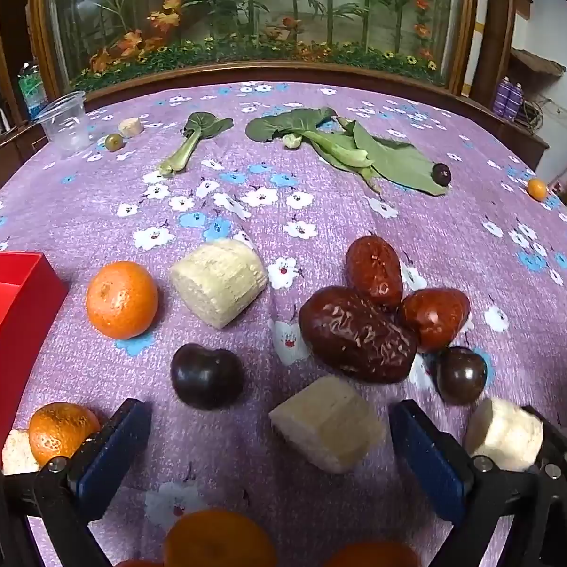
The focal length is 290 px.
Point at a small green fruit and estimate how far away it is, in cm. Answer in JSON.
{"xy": [113, 142], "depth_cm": 25.5}
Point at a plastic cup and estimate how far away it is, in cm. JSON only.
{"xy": [65, 123], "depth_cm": 24.2}
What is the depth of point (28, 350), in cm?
11.6
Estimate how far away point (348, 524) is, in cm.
8.6
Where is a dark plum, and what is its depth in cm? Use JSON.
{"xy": [206, 375], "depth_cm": 10.1}
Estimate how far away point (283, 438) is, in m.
0.105
